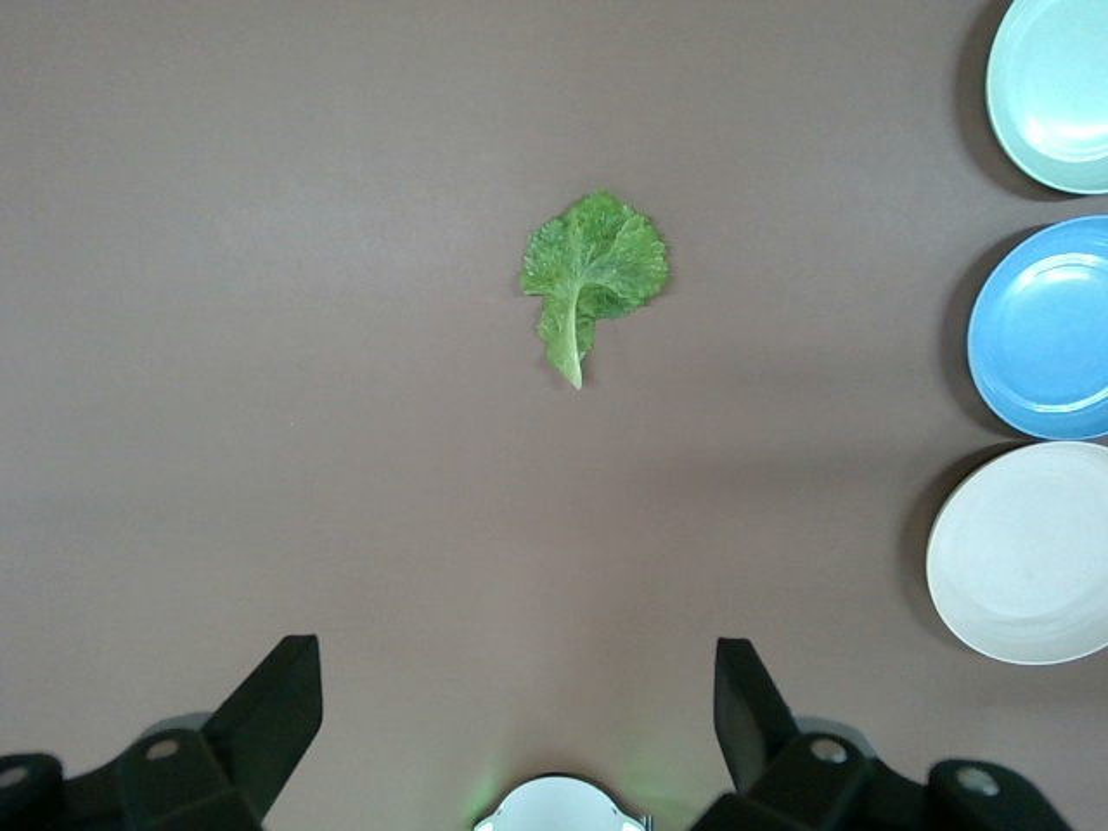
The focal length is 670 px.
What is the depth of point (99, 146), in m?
0.61
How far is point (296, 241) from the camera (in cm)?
62.5
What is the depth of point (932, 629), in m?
0.68
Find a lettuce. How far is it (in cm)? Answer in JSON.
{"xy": [594, 264], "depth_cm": 60.4}
